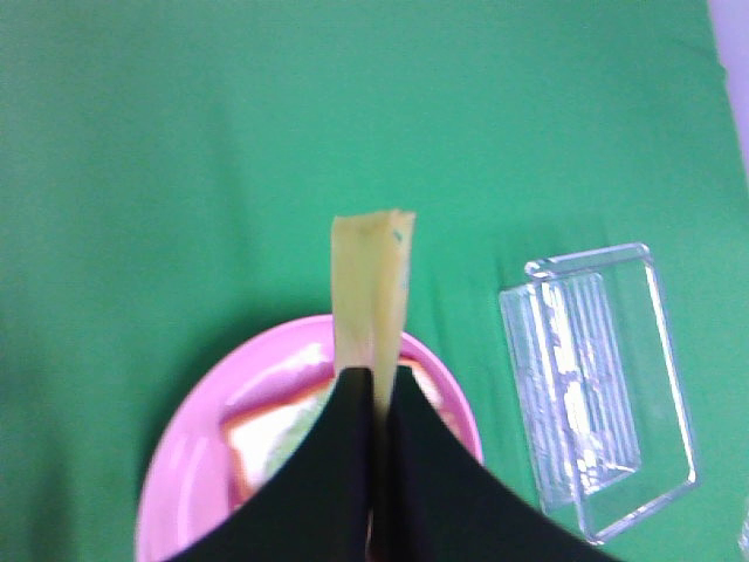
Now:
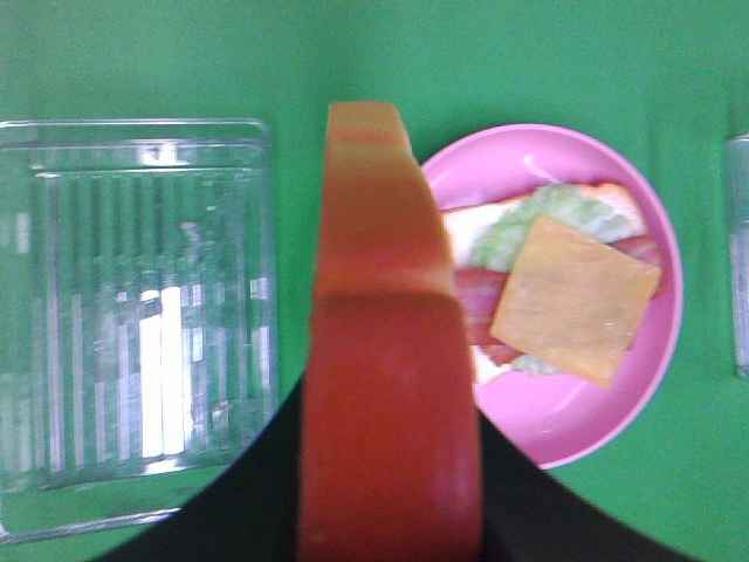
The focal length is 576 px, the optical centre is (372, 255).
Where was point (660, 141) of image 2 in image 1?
[443, 302]
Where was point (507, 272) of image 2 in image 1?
hidden
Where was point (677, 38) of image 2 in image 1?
[444, 204]
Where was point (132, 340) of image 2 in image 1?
out of view
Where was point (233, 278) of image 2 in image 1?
out of view
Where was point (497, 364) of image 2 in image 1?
out of view
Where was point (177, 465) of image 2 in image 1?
out of view
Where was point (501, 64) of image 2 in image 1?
[282, 247]
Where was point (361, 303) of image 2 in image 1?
out of view
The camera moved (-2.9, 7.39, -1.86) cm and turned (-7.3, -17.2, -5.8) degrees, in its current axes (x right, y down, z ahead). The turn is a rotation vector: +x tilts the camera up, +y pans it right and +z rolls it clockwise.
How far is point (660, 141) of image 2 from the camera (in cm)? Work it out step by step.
In image 1: (443, 302)
Lens distortion: small
Without the rotation = (443, 302) rotated by (7.3, 17.2, 5.8) degrees = (629, 246)
Disparity in y = 246 - 141 = 105 px
Pixels from centre = 246 - 255 = -9 px
Depth = (focal length * move down - pixels from centre * move ahead) / disparity = (576 * 7.39 - (-9) * (-1.86)) / 105 = (4256.64 - 16.74) / 105 = 4239.9 / 105 = 40.4 cm
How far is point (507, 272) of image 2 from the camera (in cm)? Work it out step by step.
In image 1: hidden, so can't triangulate
Depth ~ 35.0 cm
